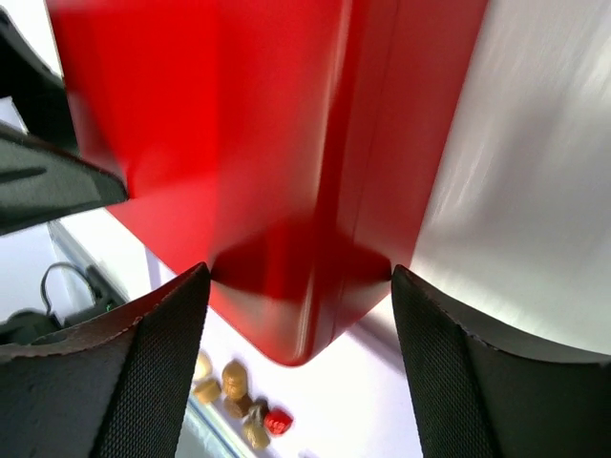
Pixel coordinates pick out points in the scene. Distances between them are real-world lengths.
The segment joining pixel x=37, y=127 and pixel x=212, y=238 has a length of 17.7cm.
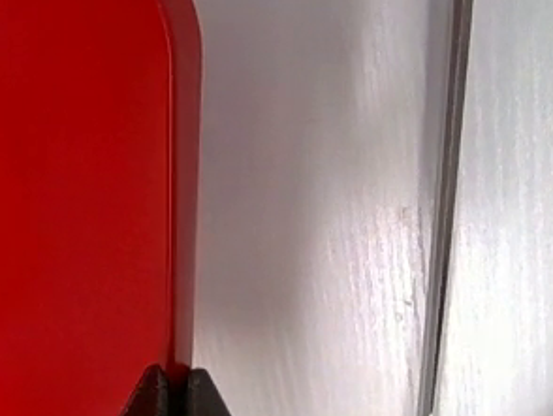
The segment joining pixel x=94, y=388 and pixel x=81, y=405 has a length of 0.8cm.
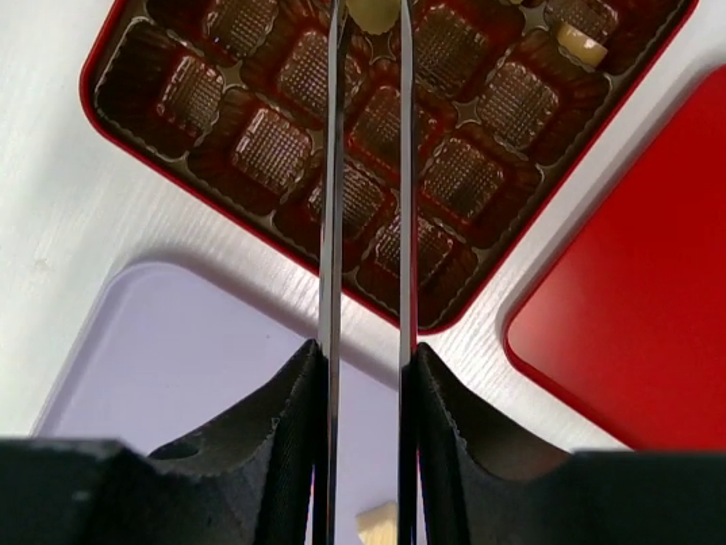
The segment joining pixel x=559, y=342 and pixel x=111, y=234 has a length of 24.6cm.
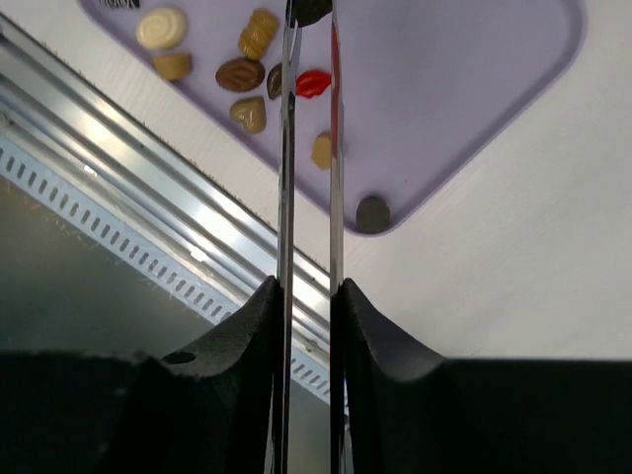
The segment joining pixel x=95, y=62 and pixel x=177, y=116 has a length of 7.3cm.
